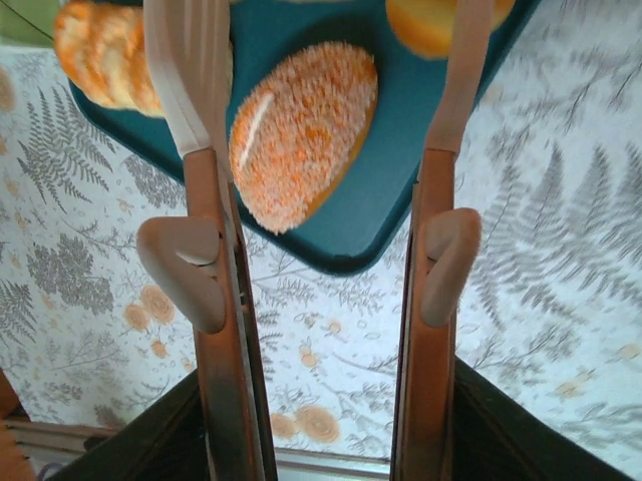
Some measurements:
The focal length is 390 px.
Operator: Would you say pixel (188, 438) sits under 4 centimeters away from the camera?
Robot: nope
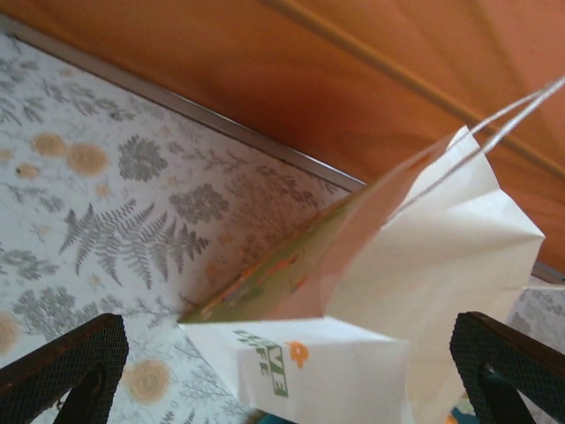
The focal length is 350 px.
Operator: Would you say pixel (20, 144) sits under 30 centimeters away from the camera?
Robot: nope
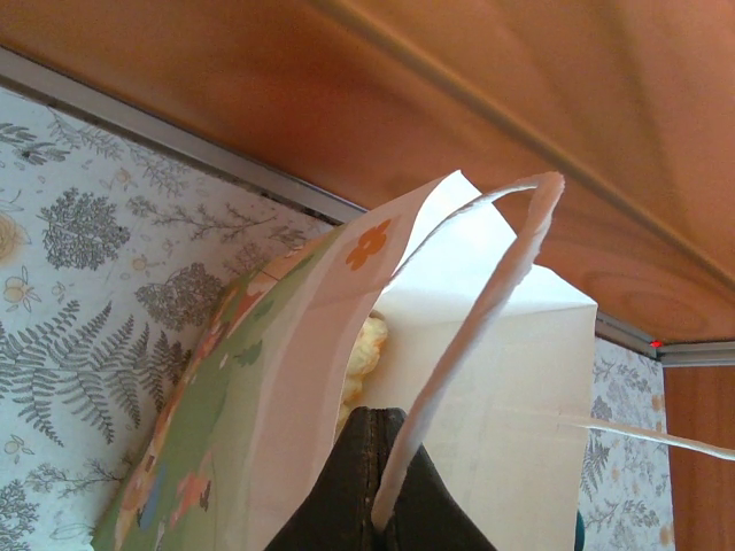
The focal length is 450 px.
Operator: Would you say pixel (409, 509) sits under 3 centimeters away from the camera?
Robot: nope
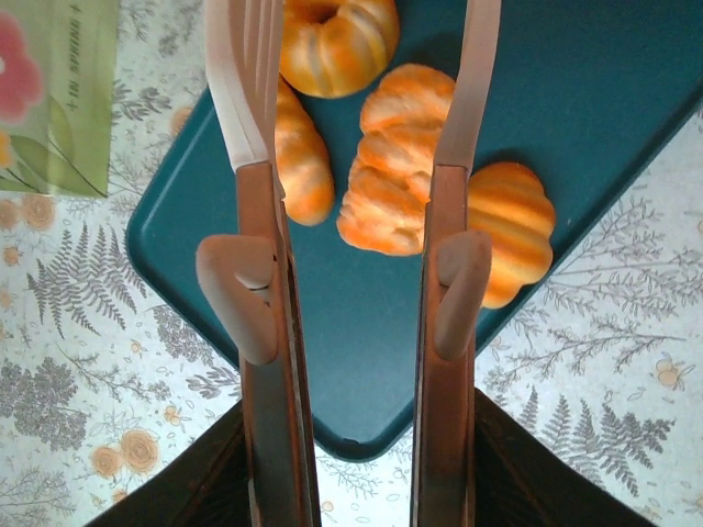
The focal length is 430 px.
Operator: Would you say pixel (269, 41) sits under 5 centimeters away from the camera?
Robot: nope
